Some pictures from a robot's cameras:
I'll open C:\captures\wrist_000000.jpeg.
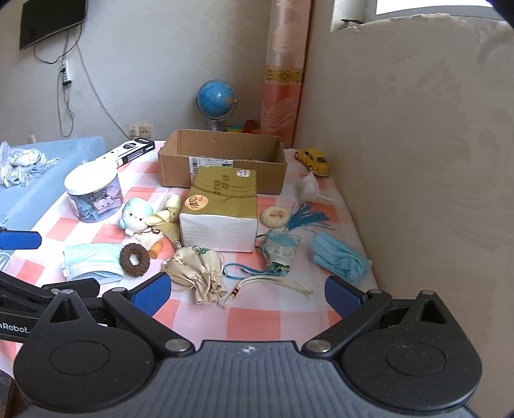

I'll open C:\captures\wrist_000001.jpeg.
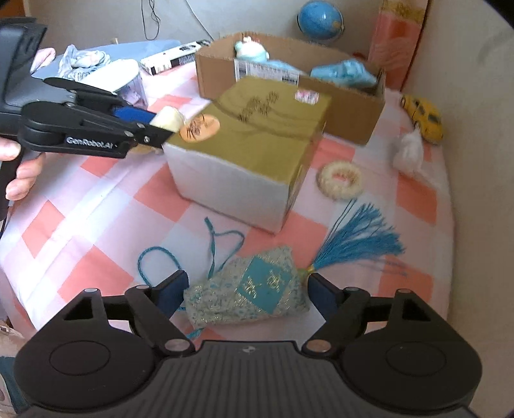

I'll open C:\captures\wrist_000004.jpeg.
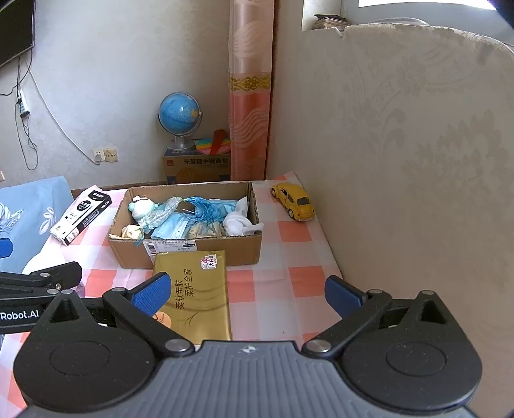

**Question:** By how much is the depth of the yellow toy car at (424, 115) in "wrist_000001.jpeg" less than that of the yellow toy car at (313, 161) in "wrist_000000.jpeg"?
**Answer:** 25.2 cm

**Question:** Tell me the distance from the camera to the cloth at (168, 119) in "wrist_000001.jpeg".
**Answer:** 20.1 cm

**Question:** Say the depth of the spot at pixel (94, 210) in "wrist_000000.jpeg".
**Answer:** 32.8 cm

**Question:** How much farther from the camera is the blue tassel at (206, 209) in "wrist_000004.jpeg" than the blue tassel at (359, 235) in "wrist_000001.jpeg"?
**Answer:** 21.2 cm

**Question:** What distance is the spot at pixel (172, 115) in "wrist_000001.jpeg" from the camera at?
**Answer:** 20.4 cm

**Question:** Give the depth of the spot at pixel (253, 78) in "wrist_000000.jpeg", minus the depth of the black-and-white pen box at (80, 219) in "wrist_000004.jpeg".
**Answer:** 77.5 cm

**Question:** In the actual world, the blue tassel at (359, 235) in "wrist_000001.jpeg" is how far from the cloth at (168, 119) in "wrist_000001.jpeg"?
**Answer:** 20.0 cm

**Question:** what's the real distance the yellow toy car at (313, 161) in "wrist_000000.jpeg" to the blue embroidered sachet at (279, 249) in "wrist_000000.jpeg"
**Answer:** 29.4 cm

